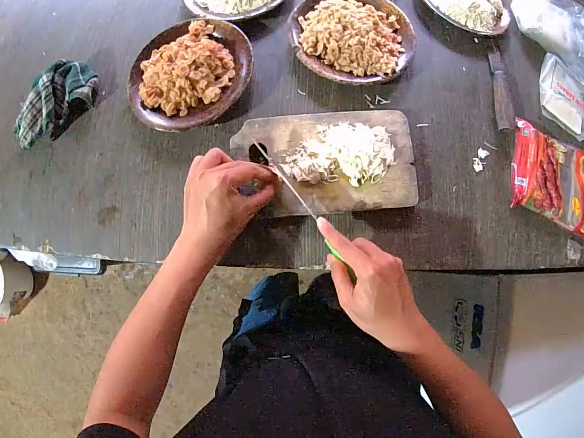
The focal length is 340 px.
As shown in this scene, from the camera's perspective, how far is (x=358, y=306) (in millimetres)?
344

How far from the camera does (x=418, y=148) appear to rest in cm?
44.7

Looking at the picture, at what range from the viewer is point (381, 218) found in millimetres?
441

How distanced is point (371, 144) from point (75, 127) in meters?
0.454

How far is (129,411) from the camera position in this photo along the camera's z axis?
27.7 centimetres

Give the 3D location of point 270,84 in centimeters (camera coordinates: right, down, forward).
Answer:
(-3.1, -19.1, 46.0)

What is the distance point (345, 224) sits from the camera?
44.0 cm

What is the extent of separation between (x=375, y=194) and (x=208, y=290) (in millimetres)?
1118

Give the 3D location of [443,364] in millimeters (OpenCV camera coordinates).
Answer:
(162, 155, 316)

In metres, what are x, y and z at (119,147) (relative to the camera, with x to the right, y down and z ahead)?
(-0.256, -0.108, 0.455)

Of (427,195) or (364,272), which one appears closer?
(364,272)

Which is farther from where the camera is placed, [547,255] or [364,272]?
[547,255]

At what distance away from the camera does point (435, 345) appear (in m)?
0.328

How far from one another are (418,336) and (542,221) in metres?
0.304

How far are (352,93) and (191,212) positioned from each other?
0.900ft

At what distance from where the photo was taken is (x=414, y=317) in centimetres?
33.5

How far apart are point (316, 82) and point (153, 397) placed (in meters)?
0.451

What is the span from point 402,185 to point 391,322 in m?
0.180

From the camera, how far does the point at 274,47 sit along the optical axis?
1.526 ft

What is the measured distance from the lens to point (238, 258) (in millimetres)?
449
